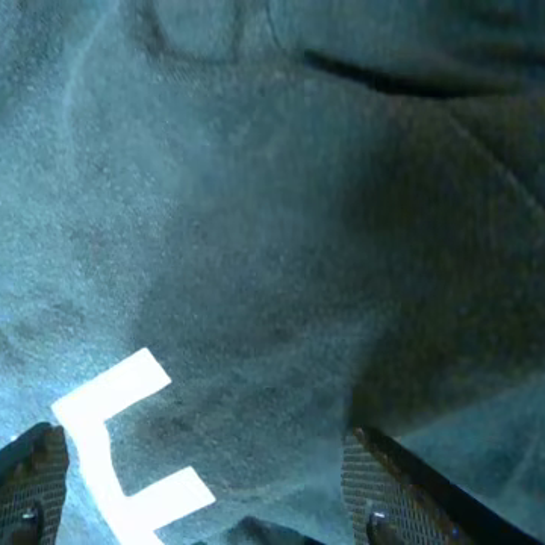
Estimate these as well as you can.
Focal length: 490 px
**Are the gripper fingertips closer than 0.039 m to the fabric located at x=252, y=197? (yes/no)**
No.

